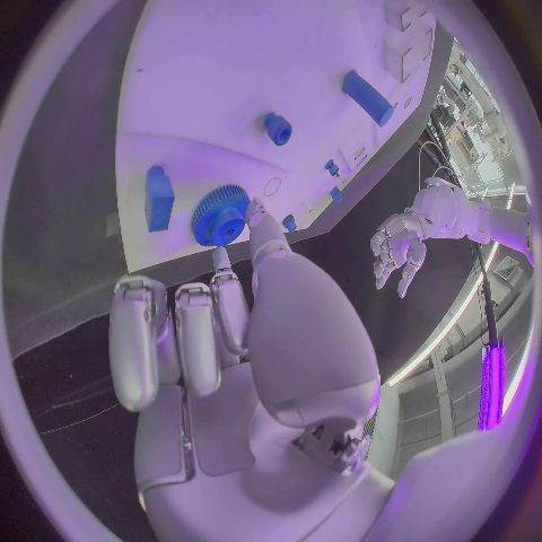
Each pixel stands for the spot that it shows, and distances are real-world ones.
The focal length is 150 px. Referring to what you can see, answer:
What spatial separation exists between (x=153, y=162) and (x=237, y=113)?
0.053m

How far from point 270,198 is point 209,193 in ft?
0.280

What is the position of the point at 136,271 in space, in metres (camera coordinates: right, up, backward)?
(-0.129, -0.001, -0.118)

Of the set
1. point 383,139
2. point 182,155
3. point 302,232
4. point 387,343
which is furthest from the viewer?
point 387,343

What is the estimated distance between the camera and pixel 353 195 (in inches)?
17.89

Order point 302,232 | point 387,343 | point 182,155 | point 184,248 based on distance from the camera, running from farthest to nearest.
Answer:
point 387,343 > point 302,232 > point 184,248 > point 182,155

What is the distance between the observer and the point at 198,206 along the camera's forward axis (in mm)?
117

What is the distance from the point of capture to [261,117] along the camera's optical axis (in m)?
0.078

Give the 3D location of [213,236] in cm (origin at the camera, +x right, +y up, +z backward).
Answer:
(-4.6, 2.4, -13.0)

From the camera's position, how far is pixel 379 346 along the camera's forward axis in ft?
3.164

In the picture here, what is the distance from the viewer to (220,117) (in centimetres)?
6.4

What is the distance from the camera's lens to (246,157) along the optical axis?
10.8cm

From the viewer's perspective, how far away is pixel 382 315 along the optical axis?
93.3 cm

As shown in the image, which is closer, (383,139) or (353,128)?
(353,128)

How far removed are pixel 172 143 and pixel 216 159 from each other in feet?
0.114

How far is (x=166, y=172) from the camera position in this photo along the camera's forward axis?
0.247ft

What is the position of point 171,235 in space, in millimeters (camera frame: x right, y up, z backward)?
(-87, 26, -122)

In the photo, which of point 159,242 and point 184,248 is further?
point 184,248

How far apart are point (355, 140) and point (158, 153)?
232mm

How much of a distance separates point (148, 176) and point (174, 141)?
2.1cm

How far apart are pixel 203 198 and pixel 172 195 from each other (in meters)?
0.052

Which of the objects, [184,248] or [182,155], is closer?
[182,155]

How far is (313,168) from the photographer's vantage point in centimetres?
17.9
